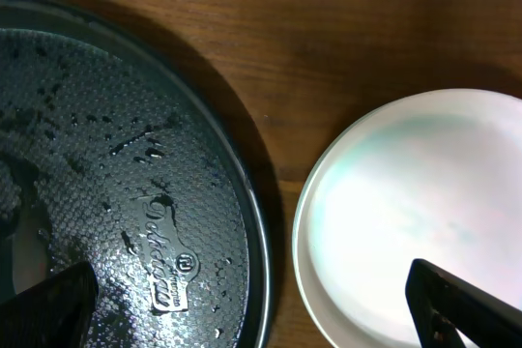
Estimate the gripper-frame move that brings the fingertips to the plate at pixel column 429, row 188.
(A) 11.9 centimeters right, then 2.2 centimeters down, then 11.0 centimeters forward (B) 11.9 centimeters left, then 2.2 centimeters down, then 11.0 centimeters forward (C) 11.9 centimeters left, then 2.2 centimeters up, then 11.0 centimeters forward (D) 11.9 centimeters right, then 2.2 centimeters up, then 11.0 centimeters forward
(A) 11.9 centimeters right, then 2.2 centimeters down, then 11.0 centimeters forward
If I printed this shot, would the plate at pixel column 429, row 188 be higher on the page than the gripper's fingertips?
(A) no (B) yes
(B) yes
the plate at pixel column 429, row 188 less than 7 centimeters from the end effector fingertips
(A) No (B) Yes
(A) No
